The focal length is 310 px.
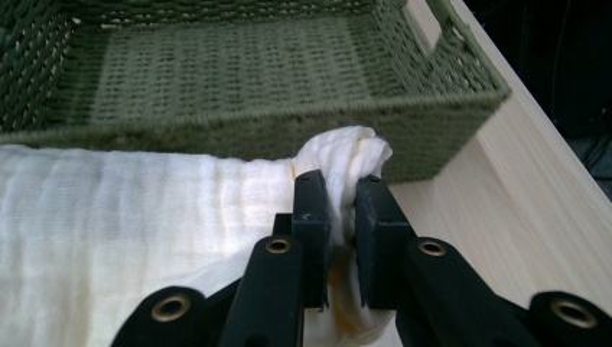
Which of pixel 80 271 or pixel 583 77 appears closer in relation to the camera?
pixel 80 271

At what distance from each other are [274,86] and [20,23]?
0.803 ft

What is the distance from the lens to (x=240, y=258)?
8.3 centimetres

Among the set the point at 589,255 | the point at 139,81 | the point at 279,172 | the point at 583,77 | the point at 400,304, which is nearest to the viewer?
the point at 400,304

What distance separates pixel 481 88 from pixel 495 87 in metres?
0.015

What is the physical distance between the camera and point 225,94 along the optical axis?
34.5 cm

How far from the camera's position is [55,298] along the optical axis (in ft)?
0.245

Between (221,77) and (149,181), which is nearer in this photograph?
(149,181)

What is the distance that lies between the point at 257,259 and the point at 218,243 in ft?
0.084

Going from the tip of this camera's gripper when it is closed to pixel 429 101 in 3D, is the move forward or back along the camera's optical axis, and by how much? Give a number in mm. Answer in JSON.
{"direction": "forward", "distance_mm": 85}

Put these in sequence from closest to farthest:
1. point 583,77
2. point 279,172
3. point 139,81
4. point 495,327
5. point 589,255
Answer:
point 495,327 → point 279,172 → point 589,255 → point 139,81 → point 583,77

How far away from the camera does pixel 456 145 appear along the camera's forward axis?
0.253 meters

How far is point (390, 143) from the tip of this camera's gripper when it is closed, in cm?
13.6

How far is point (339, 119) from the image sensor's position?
0.650ft

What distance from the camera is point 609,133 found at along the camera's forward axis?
1.201 metres

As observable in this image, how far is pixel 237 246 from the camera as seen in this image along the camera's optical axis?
8.5 centimetres

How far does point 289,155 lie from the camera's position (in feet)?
0.736

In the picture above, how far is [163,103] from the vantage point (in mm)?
334

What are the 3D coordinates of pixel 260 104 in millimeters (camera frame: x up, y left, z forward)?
(74, 49, 341)

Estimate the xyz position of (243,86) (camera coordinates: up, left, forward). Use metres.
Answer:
(0.098, 0.070, 0.353)

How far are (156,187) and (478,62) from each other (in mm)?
237

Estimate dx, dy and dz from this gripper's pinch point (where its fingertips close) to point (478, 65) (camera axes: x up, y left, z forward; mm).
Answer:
(86, -119, 117)

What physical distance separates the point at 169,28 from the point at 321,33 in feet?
0.630

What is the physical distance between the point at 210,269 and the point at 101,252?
1.11 inches

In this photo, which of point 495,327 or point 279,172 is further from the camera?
point 279,172

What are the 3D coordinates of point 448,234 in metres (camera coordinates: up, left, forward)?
(-0.055, -0.126, 0.277)

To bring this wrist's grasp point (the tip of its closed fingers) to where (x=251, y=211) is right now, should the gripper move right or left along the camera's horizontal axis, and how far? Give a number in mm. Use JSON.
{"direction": "left", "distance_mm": 24}
